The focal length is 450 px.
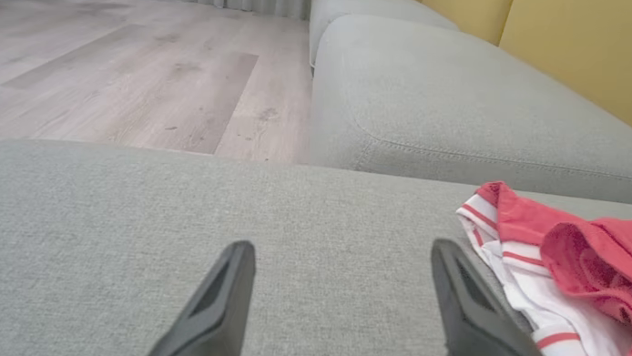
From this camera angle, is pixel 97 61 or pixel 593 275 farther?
pixel 97 61

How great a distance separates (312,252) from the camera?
0.256m

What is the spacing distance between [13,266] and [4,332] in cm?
4.8

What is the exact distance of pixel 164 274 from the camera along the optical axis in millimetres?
226

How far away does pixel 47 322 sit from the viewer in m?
0.192

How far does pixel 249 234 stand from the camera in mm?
266

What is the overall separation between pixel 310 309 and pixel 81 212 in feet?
0.518

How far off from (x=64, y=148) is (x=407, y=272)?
0.297 m

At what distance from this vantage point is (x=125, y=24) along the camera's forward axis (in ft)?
8.081

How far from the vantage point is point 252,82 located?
1.854m

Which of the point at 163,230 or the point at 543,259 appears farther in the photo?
the point at 163,230

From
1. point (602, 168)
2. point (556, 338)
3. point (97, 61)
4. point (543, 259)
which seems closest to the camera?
point (556, 338)

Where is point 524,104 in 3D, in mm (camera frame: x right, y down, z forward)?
(335, -118, 707)

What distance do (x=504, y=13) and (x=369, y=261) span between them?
1.564 meters

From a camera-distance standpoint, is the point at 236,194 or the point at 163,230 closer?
the point at 163,230

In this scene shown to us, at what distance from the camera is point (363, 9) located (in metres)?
1.666

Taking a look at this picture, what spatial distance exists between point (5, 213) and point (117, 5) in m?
3.020

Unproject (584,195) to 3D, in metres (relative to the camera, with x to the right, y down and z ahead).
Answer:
(0.363, 0.023, 0.581)

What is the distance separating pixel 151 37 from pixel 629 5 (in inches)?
79.01

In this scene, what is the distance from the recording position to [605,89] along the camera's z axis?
947mm

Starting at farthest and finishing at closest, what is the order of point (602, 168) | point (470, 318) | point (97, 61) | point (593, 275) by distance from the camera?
point (97, 61) → point (602, 168) → point (593, 275) → point (470, 318)

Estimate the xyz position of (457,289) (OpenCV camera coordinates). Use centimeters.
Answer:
(2.7, 2.2, 8.3)

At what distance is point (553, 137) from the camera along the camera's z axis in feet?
2.030
